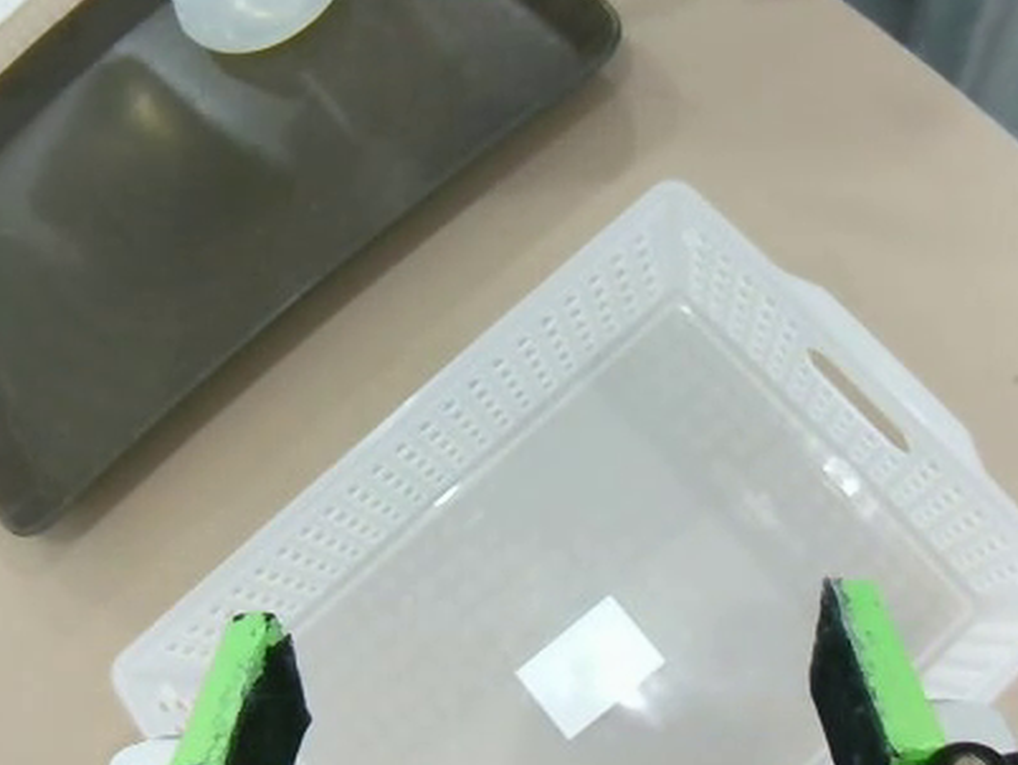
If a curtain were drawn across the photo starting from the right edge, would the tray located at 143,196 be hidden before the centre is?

no

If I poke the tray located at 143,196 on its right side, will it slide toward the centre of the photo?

no

